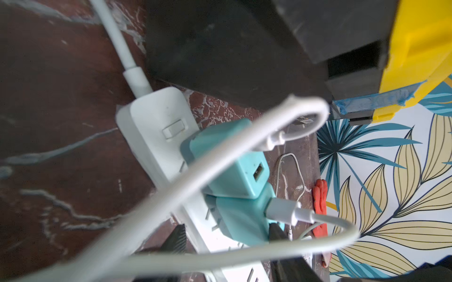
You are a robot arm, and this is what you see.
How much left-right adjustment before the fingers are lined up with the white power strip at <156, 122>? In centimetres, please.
4.3 centimetres left
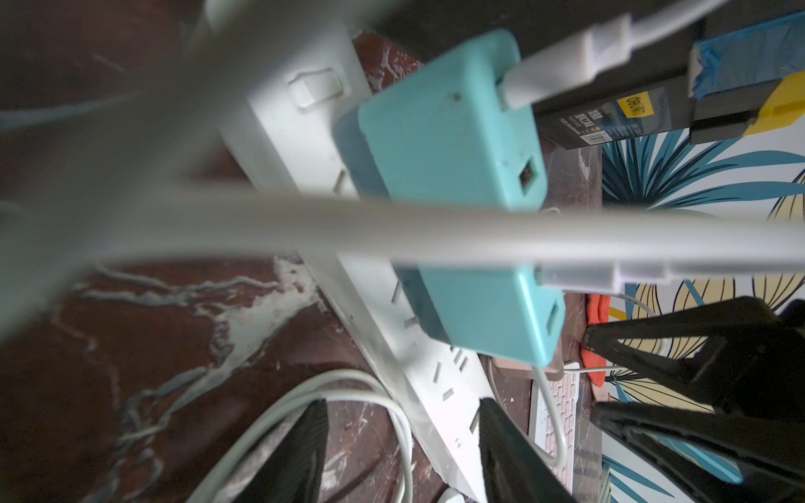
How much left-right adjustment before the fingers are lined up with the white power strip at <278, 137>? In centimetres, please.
3.2 centimetres left
